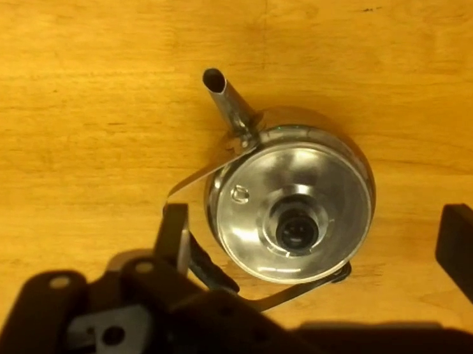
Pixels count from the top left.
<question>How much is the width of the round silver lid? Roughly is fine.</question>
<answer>I'd estimate 0.09 m.</answer>
